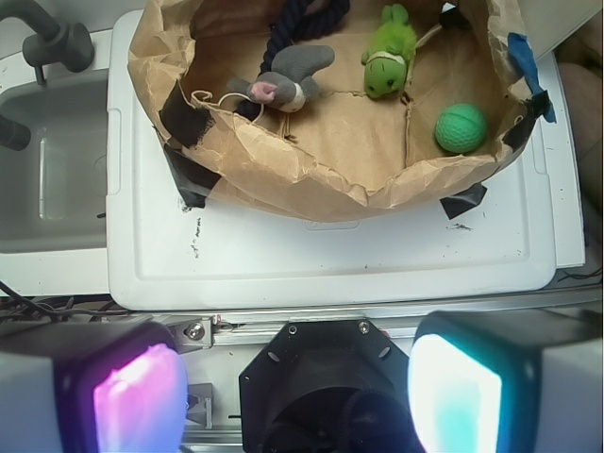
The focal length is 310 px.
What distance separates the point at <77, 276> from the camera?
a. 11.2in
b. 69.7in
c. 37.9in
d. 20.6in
a. 11.2in
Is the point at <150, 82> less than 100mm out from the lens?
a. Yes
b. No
b. No
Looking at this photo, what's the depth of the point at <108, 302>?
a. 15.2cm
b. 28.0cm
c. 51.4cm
b. 28.0cm
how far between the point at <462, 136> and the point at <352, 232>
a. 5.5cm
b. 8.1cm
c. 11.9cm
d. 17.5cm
c. 11.9cm
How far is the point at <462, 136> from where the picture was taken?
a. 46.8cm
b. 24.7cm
b. 24.7cm
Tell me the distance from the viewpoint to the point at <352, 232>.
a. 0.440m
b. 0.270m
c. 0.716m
b. 0.270m
